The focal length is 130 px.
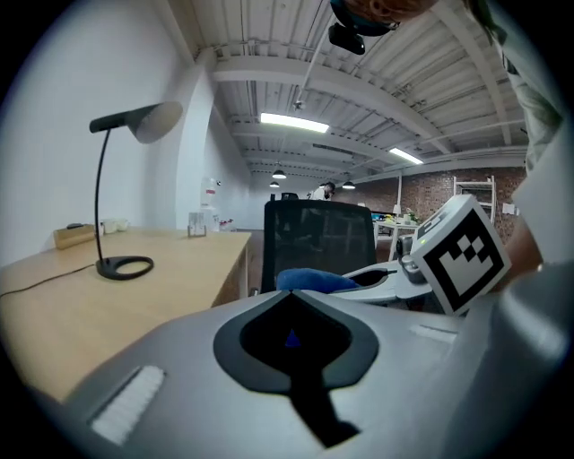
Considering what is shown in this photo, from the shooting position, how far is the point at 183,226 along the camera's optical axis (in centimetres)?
118.3

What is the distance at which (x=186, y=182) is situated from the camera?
117.0 centimetres

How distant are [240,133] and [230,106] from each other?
782mm

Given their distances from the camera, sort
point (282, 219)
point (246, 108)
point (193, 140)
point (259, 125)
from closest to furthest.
1. point (282, 219)
2. point (193, 140)
3. point (246, 108)
4. point (259, 125)

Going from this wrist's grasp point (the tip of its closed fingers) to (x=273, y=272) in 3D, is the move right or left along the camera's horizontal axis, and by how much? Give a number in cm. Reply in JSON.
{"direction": "left", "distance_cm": 6.0}

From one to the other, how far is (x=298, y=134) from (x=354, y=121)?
1.445 metres

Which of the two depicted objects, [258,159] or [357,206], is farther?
[258,159]

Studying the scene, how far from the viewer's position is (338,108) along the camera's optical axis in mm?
2132

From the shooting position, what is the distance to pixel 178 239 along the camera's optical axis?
23.11 inches

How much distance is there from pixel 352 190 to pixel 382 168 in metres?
1.448

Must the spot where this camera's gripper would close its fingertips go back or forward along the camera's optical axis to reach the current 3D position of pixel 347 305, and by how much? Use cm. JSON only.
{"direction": "back", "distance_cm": 3.4}

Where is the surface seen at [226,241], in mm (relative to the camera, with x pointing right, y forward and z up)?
(-310, 648, -80)

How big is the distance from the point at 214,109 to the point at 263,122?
4.732 ft

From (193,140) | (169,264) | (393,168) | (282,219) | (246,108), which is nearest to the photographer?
(169,264)

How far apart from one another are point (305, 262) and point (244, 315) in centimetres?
45.0

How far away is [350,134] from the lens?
3.134 meters

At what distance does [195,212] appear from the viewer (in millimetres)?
677

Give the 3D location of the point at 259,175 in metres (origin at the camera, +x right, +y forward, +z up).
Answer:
(-1.044, 4.793, 1.882)

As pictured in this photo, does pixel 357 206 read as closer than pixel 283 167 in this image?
Yes

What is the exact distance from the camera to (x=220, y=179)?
2.769m

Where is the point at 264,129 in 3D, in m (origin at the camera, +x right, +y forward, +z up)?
(-0.602, 2.995, 2.455)

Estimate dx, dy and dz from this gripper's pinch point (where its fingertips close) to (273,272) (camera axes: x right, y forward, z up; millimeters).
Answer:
(-57, 353, -114)

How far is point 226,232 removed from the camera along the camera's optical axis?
827mm

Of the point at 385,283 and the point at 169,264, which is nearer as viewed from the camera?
the point at 385,283

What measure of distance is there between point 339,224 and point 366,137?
407.0cm

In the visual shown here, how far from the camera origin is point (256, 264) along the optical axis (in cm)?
222.3

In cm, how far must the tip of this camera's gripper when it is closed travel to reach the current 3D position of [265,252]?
37.9
